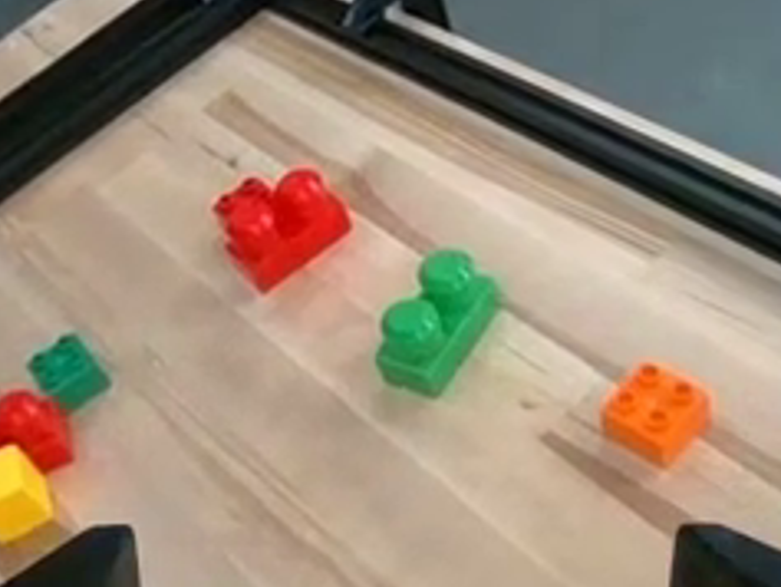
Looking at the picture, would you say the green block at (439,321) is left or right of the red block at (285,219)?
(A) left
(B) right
B
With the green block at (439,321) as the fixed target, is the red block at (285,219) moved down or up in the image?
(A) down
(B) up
A
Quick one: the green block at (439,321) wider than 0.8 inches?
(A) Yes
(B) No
A
